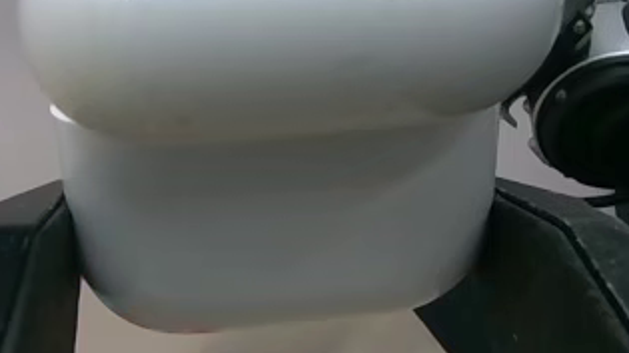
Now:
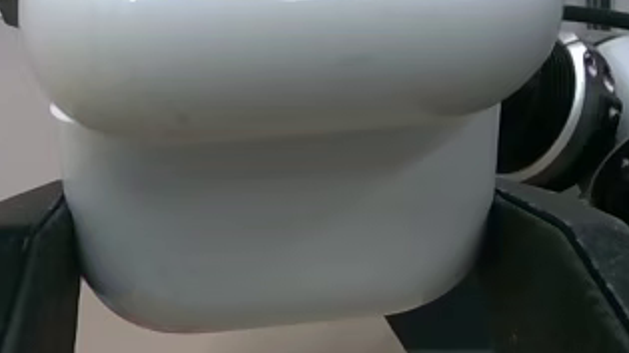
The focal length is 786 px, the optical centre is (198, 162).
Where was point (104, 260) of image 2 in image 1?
on the gripper
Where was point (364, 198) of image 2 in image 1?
moved
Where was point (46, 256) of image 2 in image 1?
on the gripper
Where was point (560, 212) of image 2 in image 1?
on the gripper
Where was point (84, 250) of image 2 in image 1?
on the gripper
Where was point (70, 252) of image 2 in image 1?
on the gripper
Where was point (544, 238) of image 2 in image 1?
on the gripper
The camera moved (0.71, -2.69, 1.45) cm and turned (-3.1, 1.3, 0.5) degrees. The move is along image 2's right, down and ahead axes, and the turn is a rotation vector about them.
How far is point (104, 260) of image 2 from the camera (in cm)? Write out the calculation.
Same point in image 1: it moves with the camera, so can't triangulate
Depth: about 8.7 cm
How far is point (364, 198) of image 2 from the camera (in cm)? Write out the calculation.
Same point in image 1: it moved, so can't triangulate
Depth: about 8.7 cm
